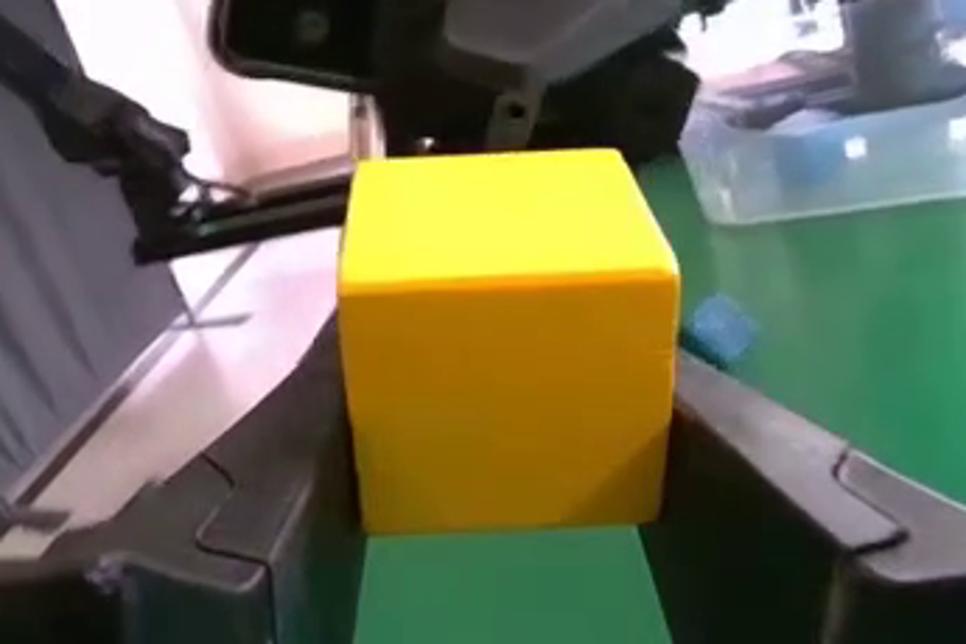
**Question:** Give your best guess for how wide the yellow cube at pixel (505,250) is. Give it in meters. Tell me briefly.
**Answer:** Best guess: 0.031 m.

**Question:** Estimate the distance from the camera to the yellow cube at pixel (505,250). Give it in meters. Tell me briefly.
**Answer:** 0.087 m from the camera.

